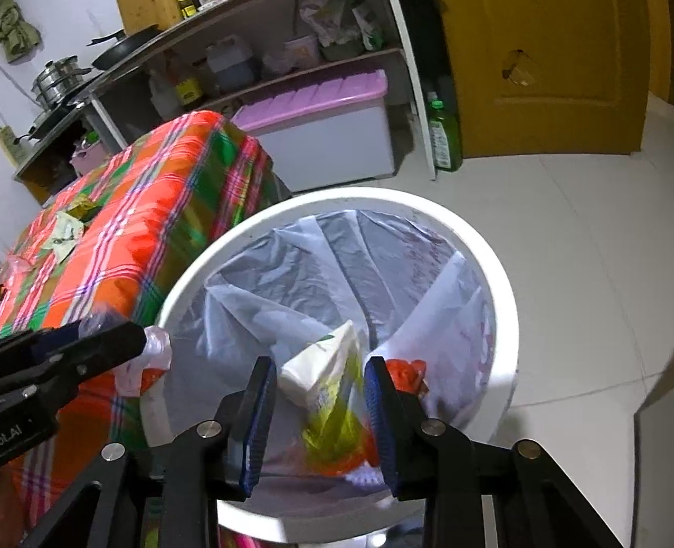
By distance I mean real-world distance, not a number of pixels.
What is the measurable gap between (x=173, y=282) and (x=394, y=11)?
800 millimetres

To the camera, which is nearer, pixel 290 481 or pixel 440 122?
pixel 290 481

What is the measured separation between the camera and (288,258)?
11.42 inches

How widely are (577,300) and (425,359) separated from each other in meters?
0.585

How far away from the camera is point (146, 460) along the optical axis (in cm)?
6.1

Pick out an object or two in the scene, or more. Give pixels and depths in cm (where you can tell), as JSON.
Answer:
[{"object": "yellow snack wrapper", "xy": [331, 407]}, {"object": "bin", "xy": [494, 270], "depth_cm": 16.6}]

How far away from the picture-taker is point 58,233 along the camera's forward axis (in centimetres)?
28.8

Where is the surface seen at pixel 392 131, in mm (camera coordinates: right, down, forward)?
(243, -606, 1273)

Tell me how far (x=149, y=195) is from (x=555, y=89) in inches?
45.03

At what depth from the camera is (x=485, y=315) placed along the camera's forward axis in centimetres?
17.1

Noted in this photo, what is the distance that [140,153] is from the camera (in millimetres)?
405

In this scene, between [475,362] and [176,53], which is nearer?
[475,362]

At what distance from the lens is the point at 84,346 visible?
4.26 inches

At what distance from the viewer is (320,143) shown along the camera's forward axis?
96.4 cm

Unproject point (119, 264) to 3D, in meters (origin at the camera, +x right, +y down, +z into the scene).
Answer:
(-0.168, -0.009, 0.211)

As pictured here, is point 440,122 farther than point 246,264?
Yes

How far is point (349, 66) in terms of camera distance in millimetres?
973

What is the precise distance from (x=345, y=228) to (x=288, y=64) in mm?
1013
